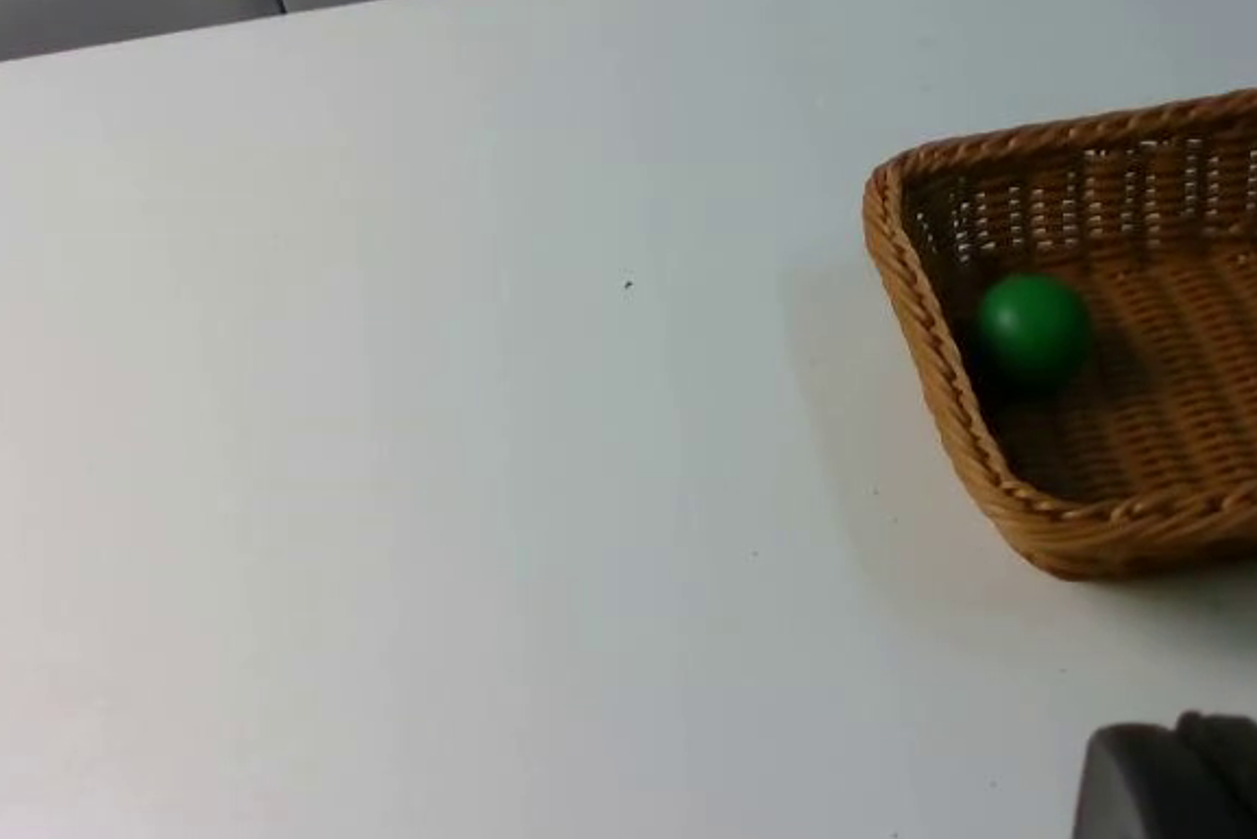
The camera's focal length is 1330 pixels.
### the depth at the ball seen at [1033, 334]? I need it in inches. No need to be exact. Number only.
19

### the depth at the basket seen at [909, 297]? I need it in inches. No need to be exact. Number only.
19

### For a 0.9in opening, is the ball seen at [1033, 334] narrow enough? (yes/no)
No.

